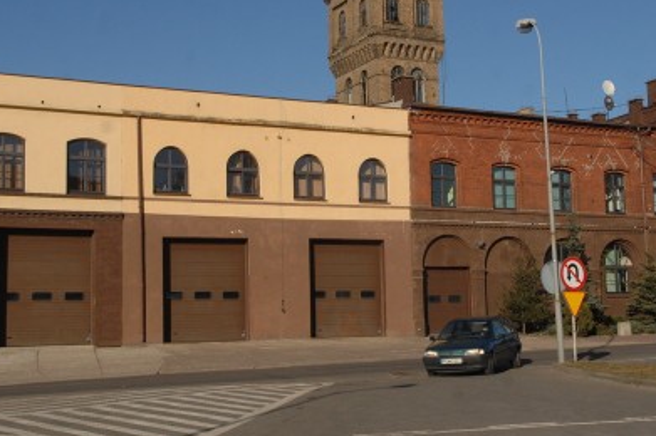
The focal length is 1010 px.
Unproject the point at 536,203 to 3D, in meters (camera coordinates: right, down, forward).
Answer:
(9.65, -0.66, 46.40)

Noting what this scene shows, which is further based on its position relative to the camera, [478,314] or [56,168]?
[478,314]

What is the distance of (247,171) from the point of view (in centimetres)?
4032

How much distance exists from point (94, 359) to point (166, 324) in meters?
5.68

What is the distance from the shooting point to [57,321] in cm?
3635

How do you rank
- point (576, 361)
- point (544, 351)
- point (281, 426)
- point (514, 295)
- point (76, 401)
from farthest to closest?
point (514, 295) > point (544, 351) > point (576, 361) > point (76, 401) > point (281, 426)

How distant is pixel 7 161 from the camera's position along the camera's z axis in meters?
36.1

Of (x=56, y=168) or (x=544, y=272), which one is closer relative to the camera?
(x=544, y=272)

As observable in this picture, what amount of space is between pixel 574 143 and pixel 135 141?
21.5 metres

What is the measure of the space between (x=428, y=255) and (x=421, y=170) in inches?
147

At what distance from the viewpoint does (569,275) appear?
24887mm

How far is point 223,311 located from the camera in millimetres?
39244

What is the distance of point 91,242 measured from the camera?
37076 mm

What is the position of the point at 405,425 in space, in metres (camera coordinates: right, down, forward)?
(1.17, 3.13, 15.20)

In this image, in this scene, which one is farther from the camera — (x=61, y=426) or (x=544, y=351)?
(x=544, y=351)

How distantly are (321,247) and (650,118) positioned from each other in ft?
76.1

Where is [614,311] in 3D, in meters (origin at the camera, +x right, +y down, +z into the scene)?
(13.72, 4.46, 47.69)

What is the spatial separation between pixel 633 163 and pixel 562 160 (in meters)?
4.55

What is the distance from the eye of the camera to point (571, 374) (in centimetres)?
2345

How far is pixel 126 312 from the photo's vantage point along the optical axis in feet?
122

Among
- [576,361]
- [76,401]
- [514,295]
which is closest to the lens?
[76,401]

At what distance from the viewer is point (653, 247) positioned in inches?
1937

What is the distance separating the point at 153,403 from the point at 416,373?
859cm
